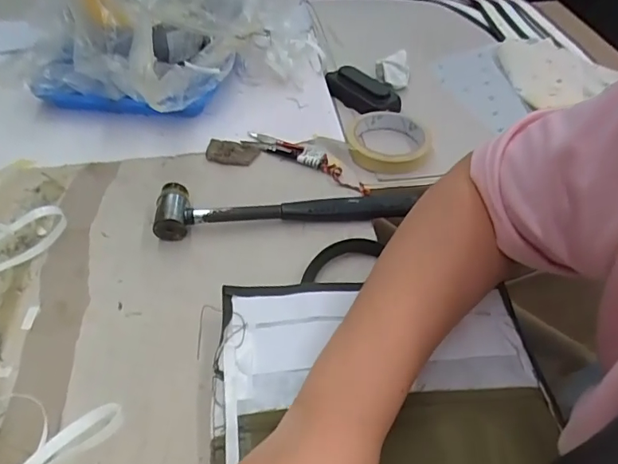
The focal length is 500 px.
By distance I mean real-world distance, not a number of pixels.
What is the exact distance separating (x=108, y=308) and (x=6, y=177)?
0.221m

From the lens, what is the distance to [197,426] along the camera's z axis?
0.336 meters

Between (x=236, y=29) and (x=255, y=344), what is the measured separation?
38.5 centimetres

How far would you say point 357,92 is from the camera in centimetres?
62.0

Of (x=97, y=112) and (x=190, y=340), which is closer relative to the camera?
(x=190, y=340)

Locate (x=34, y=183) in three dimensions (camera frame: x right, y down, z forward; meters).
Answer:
(-0.282, -0.049, 0.510)

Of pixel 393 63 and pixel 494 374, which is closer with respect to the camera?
pixel 494 374

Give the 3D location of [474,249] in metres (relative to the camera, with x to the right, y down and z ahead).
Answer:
(0.108, 0.011, 0.325)

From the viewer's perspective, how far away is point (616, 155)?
0.251m

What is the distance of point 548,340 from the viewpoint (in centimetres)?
75.3

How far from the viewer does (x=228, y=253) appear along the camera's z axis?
447 mm

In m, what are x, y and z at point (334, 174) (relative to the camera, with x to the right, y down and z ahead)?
(0.026, -0.058, 0.502)

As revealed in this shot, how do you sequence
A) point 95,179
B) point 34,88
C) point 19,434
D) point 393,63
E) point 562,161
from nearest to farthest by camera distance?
point 562,161
point 19,434
point 95,179
point 34,88
point 393,63

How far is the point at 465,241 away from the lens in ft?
1.065

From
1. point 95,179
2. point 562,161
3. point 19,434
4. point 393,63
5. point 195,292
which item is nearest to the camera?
point 562,161

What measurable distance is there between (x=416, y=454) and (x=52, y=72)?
551 millimetres

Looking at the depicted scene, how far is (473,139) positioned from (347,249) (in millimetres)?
260

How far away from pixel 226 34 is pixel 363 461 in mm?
480

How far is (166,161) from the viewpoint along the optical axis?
20.68 inches

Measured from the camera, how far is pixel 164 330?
1.281 feet

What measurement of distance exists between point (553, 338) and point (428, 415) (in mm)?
515

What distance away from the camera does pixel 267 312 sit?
0.375 metres

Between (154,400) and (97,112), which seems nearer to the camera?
(154,400)
